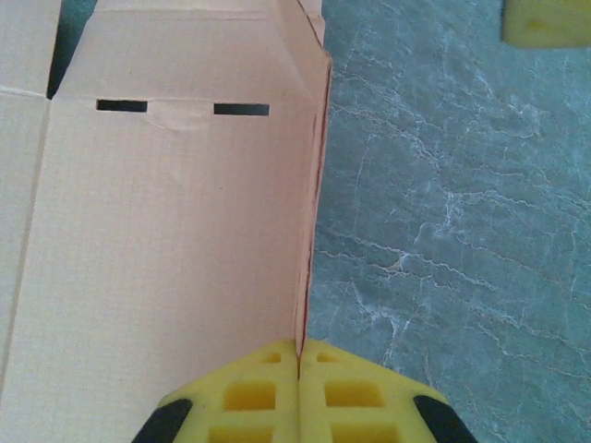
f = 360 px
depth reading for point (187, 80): 13.5 centimeters
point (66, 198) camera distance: 12.5 centimeters
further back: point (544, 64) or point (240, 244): point (544, 64)
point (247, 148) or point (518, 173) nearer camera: point (247, 148)
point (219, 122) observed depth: 13.4 centimeters
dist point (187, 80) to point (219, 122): 2.0 centimeters
